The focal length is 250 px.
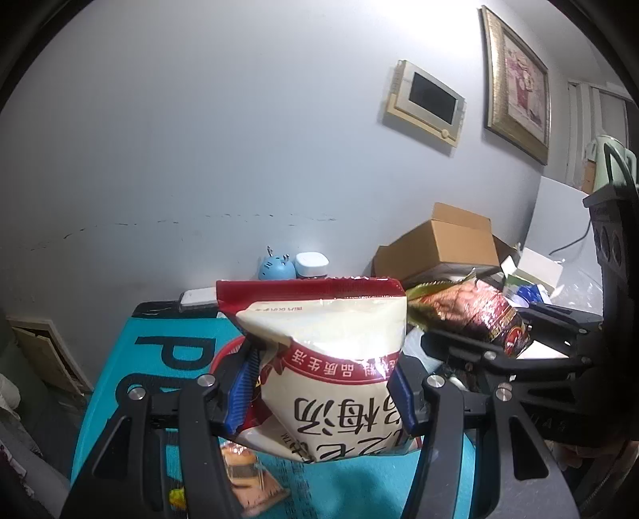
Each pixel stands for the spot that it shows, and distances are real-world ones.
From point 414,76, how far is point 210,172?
508 mm

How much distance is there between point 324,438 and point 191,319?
46.9cm

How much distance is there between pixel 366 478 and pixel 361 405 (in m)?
0.263

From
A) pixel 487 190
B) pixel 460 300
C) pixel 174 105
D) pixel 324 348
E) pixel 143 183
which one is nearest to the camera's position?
pixel 324 348

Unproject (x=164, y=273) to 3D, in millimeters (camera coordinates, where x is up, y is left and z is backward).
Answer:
(-8, 360, -496)

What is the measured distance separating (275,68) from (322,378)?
1.739 feet

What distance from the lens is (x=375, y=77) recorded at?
1.356ft

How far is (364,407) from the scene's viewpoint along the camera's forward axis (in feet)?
0.258

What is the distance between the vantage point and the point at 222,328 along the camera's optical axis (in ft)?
1.484

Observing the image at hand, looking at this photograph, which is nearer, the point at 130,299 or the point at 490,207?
the point at 130,299

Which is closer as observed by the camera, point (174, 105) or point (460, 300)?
point (460, 300)

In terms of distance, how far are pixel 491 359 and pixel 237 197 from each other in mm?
498

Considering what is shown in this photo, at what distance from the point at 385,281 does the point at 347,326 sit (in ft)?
0.088

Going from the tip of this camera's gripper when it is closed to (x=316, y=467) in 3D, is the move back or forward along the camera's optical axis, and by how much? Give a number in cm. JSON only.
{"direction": "forward", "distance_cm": 10.7}

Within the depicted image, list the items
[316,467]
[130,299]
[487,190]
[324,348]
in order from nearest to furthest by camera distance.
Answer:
[324,348]
[316,467]
[130,299]
[487,190]

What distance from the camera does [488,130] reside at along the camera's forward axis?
0.535m

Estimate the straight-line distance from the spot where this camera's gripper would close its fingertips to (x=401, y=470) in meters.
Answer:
0.272

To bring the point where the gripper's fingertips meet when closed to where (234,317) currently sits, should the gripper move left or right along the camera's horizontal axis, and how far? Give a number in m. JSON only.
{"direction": "left", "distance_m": 0.033}

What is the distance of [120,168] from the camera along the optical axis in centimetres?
36.0

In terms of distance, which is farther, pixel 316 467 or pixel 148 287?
pixel 148 287

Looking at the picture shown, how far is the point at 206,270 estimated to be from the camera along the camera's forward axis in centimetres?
52.5

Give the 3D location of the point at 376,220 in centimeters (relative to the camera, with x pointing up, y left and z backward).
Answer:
(12.2, -14.6, -59.0)

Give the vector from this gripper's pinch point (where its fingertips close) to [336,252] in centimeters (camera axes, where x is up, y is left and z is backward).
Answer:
(7.7, -4.5, -46.9)

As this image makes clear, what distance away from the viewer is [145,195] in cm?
40.8

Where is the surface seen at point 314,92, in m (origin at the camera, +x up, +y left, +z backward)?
(0.364, 0.008, -0.408)

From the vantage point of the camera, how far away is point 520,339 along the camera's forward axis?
108 mm

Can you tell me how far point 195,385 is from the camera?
71 millimetres
